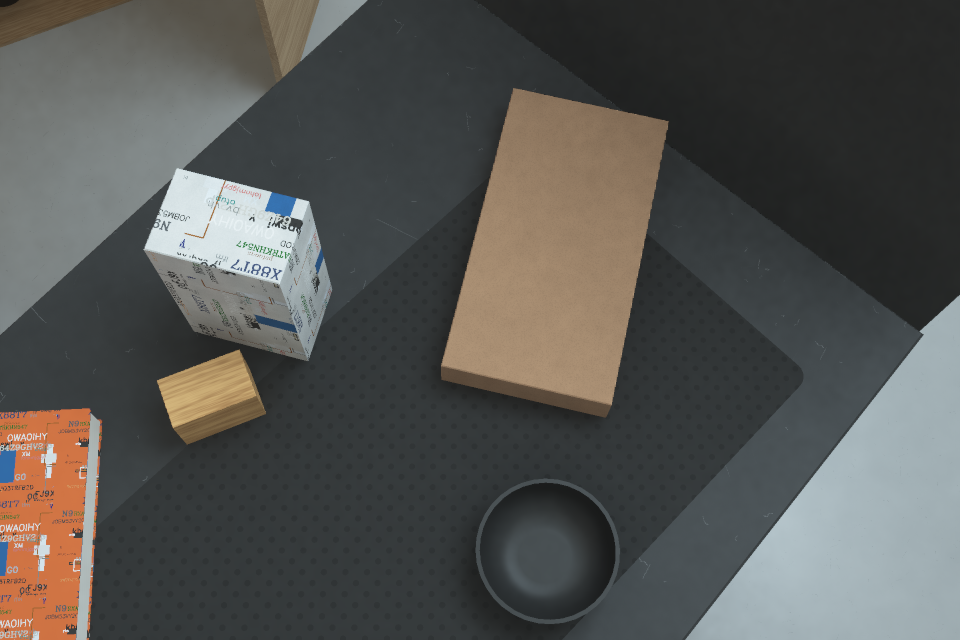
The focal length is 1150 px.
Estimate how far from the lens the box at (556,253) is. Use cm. 90.4 cm
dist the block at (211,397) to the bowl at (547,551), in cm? 27.2 cm
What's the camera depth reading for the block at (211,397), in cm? 84.3 cm
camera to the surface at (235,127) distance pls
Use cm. 97.7 cm
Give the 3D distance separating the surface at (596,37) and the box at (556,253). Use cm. 31.9 cm
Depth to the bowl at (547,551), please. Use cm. 85.3 cm
